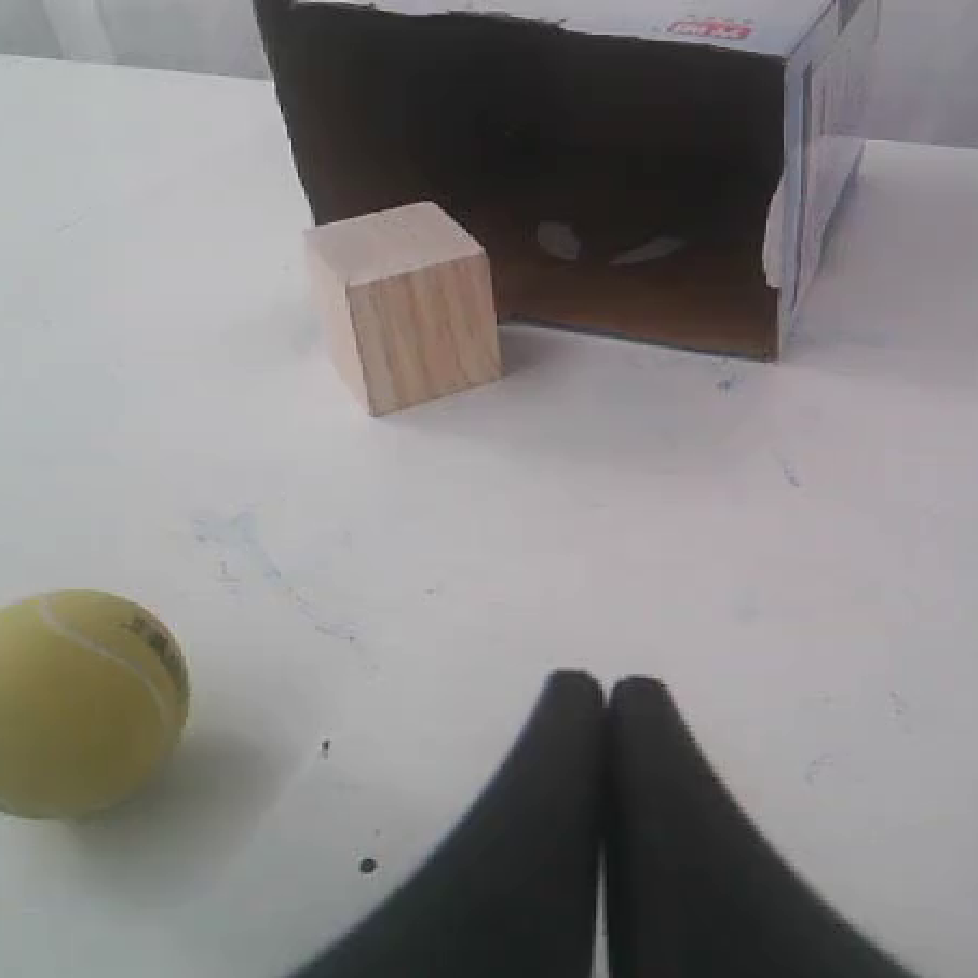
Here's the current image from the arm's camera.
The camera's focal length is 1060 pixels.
If the end effector travels 7 inches straight along where it's pointed, does it stop short of the pale wooden cube seen at (x=404, y=303)? (yes/no) -> Yes.
In gripper-forward terms, how far away is the yellow tennis ball seen at (x=61, y=704) from the tips? Reply in plain English. -> The yellow tennis ball seen at (x=61, y=704) lies ahead of the gripper tips, along the gripper axis, by 4.9 inches.
Gripper aimed at the pale wooden cube seen at (x=404, y=303), within 1.3 inches? (yes/no) -> No.
Identify whether the yellow tennis ball seen at (x=61, y=704) is left or right of the gripper in the image. Reply in plain English. -> To reach the yellow tennis ball seen at (x=61, y=704), the hand has to go left.
Where do I need to move, side to side and up and down, to be pointing at the open cardboard box seen at (x=566, y=152)? Reply in plain English. -> Depth aside, aligning with the open cardboard box seen at (x=566, y=152) needs a move of 0.5 inches to the left and 1.7 inches up.
